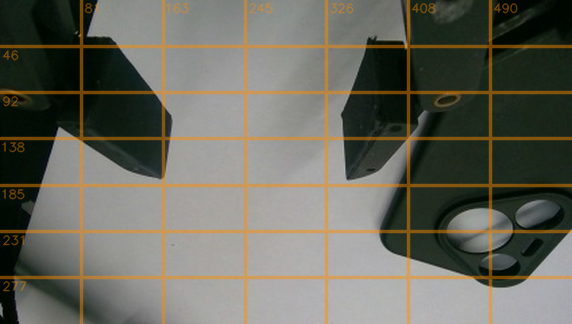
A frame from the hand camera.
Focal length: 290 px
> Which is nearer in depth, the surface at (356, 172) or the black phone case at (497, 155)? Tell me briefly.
The surface at (356, 172) is closer.
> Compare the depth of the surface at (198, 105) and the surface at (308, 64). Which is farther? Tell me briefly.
It's the surface at (198, 105).
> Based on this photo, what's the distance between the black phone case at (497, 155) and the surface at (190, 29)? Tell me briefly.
It comes to 15.8 cm.
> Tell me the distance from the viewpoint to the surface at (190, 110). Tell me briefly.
17.1 cm.
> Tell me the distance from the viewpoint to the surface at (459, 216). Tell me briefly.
I'd say 15.9 cm.
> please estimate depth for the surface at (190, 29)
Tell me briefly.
Somewhere near 14.9 cm.
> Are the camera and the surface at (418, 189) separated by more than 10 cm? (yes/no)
Yes
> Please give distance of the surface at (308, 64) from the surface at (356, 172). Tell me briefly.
They're about 6.9 cm apart.
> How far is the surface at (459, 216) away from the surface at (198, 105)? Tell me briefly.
They're about 15.8 cm apart.
